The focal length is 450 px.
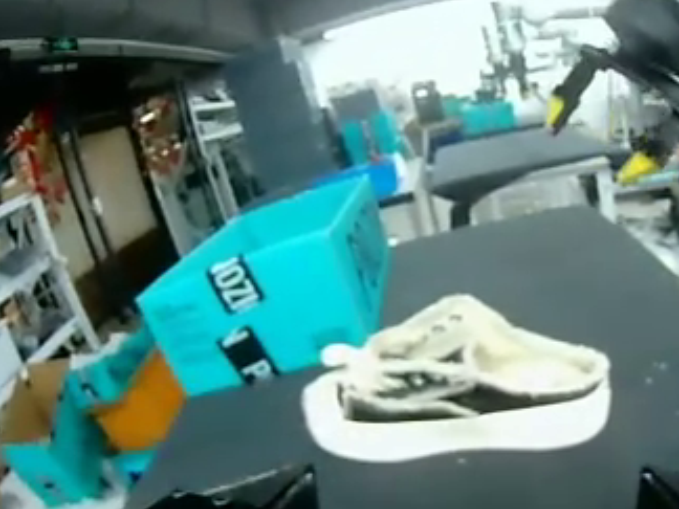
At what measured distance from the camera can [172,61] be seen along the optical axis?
3.81 m

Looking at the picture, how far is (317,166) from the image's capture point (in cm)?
192.1

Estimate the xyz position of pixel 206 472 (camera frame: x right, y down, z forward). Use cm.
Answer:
(-15.6, 21.7, 41.9)

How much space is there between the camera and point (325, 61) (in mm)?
5220

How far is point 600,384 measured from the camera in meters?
0.27

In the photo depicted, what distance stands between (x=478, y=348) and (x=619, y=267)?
0.31 m

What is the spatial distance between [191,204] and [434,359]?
153.00 inches

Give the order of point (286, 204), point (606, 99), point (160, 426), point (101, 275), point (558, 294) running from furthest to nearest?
1. point (606, 99)
2. point (101, 275)
3. point (160, 426)
4. point (286, 204)
5. point (558, 294)

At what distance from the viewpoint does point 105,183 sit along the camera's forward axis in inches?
129.86

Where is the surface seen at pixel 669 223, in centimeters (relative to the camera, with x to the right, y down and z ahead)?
(184.2, -24.6, 202.4)

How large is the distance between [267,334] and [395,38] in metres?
5.18

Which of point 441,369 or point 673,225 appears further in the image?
point 673,225

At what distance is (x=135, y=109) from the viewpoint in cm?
341.1

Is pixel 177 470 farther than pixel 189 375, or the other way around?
pixel 189 375

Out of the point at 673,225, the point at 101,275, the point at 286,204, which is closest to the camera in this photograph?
the point at 286,204

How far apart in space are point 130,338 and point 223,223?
2318mm

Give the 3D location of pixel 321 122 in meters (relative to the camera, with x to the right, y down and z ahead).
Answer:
(-0.105, -0.591, 1.952)

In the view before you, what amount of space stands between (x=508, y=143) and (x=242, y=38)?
3.83m

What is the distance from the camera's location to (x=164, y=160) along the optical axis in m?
3.58

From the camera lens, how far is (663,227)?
6.639ft

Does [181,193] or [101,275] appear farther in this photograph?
[181,193]

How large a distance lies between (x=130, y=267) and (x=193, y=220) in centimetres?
77.3

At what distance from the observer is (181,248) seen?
3.88 m
